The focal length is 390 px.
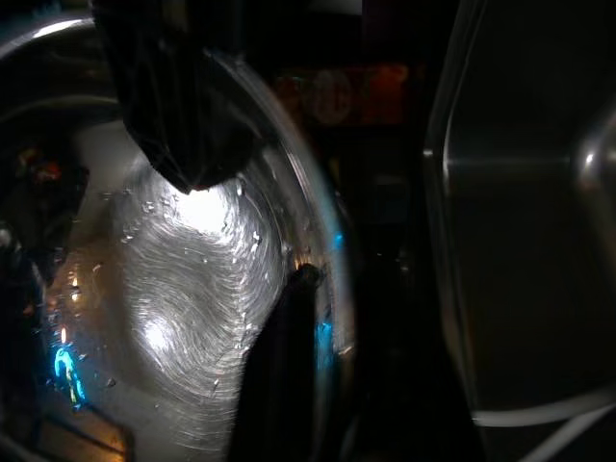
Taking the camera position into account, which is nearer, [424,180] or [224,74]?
[224,74]

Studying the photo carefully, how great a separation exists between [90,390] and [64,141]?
3.49 inches

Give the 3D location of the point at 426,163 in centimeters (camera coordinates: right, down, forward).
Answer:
(15.6, -8.4, 52.5)

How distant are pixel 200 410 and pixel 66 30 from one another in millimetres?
120

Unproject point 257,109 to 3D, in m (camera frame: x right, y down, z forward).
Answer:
(-0.012, -0.028, 0.093)

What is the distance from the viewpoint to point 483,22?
35.6 centimetres

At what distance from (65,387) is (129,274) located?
46mm

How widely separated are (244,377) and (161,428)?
8.4cm

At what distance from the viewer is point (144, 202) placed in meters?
0.138

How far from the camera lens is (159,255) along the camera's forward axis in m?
0.138

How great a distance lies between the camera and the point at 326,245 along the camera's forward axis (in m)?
0.081

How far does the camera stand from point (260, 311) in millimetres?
120

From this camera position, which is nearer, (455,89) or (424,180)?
(455,89)

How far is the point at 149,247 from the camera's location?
0.139 m

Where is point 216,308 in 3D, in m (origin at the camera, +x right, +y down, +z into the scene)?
(-0.031, 0.027, 0.129)

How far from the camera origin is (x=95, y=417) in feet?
0.445

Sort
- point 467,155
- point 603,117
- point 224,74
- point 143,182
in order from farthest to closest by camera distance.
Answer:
point 467,155
point 603,117
point 143,182
point 224,74

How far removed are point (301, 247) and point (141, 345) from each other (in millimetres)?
75

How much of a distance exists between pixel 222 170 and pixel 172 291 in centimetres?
5.0

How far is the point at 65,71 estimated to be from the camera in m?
0.120

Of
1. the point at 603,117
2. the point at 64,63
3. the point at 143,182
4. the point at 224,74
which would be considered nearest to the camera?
the point at 224,74

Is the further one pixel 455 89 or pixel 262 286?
pixel 455 89

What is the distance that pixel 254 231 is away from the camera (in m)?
0.121
